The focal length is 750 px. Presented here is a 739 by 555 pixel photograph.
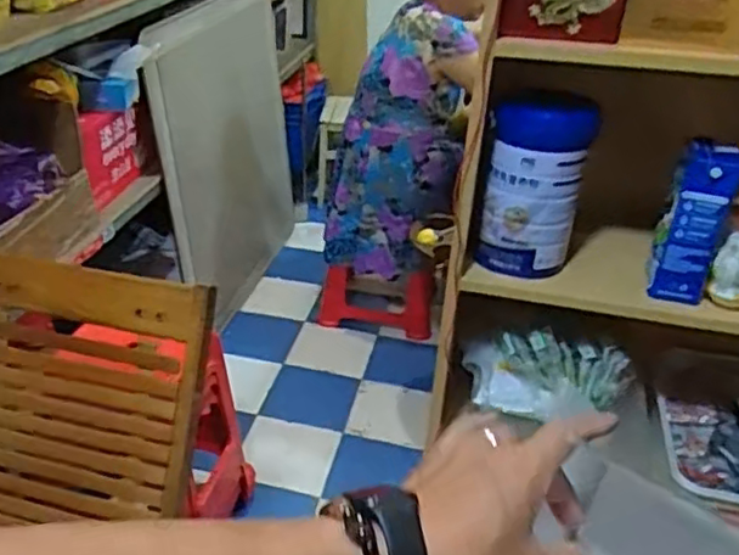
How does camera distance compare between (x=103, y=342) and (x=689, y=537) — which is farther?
(x=103, y=342)

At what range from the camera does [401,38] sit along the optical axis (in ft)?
6.62

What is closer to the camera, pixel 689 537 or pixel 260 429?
pixel 689 537

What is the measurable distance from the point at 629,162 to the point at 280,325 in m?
1.31

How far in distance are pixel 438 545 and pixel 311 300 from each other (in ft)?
6.99

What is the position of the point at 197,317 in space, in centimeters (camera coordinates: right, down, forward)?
(-24.7, 5.7, 105.4)

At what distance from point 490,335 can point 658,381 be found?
37.0 cm

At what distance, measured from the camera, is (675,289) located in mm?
1014

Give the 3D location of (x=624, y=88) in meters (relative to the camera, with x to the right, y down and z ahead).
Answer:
(0.428, -0.322, 1.357)

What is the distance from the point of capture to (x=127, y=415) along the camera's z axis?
110.0cm

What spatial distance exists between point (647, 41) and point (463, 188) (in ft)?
0.84

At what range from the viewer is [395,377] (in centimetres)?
230.8

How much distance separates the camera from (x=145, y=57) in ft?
5.79

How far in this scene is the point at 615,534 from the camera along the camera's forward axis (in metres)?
0.48

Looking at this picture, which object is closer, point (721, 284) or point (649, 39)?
point (649, 39)

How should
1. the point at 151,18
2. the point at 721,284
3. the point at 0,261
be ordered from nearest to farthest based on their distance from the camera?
the point at 721,284 → the point at 0,261 → the point at 151,18

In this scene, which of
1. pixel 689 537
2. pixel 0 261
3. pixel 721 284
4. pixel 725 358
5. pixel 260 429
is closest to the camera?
pixel 689 537

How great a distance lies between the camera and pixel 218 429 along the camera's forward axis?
1593mm

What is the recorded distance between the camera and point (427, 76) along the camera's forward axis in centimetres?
202.8

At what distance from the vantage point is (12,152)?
139.7 centimetres

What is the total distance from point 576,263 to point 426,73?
1042mm

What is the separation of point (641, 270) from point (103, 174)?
1.22 meters

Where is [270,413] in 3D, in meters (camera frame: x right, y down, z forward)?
(-0.282, 0.383, 2.096)
